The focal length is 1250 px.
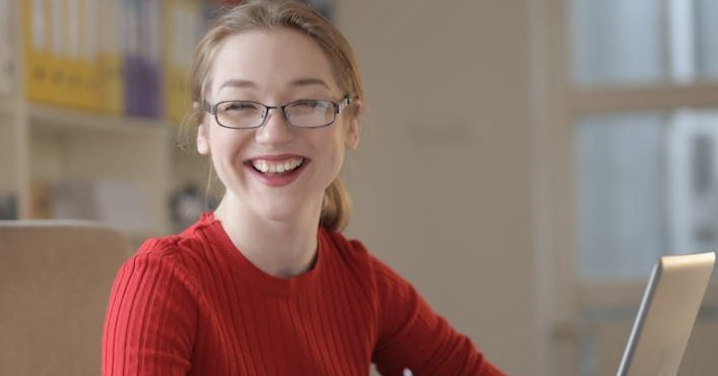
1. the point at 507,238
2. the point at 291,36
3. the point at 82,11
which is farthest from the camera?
the point at 507,238

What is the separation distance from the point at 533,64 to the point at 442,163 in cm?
50

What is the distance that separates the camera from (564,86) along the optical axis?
187 inches

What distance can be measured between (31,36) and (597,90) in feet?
8.01

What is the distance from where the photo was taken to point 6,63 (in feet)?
9.44

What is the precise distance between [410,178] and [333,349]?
3.19 metres

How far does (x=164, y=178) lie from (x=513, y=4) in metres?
1.69

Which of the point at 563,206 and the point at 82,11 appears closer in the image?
the point at 82,11

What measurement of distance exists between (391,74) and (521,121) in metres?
0.52

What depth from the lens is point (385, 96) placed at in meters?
4.74

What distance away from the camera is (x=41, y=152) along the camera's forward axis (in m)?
3.48

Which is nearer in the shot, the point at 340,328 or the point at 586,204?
the point at 340,328

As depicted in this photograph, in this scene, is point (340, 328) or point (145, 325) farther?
point (340, 328)

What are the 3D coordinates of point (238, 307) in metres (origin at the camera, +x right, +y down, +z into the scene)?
(-0.14, 0.14, 1.43)

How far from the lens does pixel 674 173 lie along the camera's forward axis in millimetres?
4759

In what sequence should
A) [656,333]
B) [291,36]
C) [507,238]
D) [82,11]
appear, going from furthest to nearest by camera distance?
[507,238], [82,11], [291,36], [656,333]

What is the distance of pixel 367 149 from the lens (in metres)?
4.75

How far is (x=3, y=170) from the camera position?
2.89 metres

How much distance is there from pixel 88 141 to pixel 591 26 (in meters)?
2.14

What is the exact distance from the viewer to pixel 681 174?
4752 millimetres

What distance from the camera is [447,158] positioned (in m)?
4.68

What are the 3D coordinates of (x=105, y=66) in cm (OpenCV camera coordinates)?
(-66, -32, 327)

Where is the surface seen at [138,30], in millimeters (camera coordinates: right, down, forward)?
(-604, -430, 3418)
